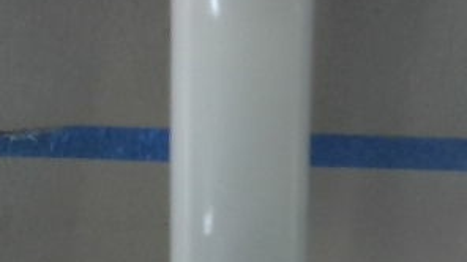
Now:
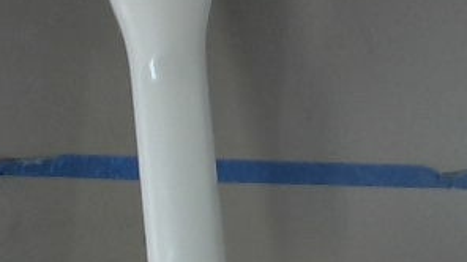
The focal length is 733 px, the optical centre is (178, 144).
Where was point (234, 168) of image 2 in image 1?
[323, 145]
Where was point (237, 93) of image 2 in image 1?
[336, 36]
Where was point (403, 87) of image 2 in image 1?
out of view
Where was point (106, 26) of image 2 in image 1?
out of view
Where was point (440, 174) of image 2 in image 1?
out of view
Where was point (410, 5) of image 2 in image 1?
out of view
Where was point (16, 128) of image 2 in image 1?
out of view
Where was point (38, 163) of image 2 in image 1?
[32, 138]
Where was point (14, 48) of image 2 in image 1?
out of view
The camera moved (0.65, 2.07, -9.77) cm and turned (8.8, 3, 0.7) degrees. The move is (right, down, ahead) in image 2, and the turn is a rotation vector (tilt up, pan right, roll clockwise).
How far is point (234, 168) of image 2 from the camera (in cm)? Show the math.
Match in image 1: (323, 145)
Lens distortion: small
Corrected for the turn = (323, 145) rotated by (-8.8, -3, -0.7) degrees = (286, 256)
Shift in y = 256 − 168 = 88 px
Pixels from centre = 256 − 144 = 112 px
Depth = (focal length × move down − pixels from centre × move ahead) / shift = (733 × 2.07 − 112 × (-9.77)) / 88 = (1517.31 − (-1094.24)) / 88 = 2611.55 / 88 = 29.7 cm
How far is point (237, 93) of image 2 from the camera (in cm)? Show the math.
Match in image 1: (336, 36)
Lens distortion: small
Corrected for the turn = (336, 36) rotated by (-8.8, -3, -0.7) degrees = (294, 148)
Shift in x = 294 − 237 = 57 px
Pixels from centre = 294 − 178 = 116 px
Depth = (focal length × move right − pixels from centre × move ahead) / shift = (733 × 0.65 − 116 × (-9.77)) / 57 = (476.45 − (-1133.32)) / 57 = 1609.77 / 57 = 28.2 cm
